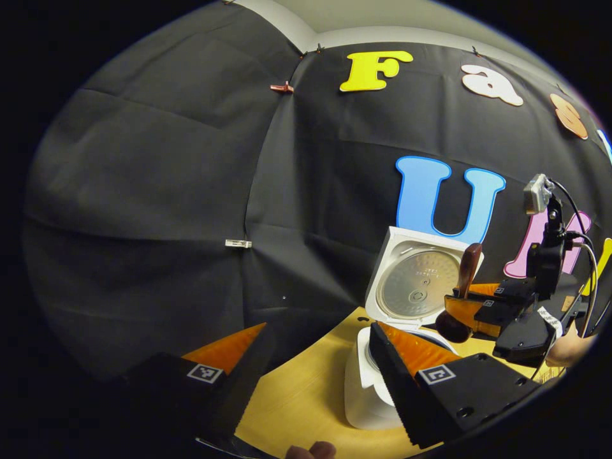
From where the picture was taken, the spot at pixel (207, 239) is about five hundred ninety-three millimetres away.
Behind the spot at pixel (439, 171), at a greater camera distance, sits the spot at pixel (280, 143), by two hundred forty-seven millimetres.
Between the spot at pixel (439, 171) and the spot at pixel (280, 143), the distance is five hundred seventy-eight millimetres.
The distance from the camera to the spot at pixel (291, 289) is eight hundred two millimetres.
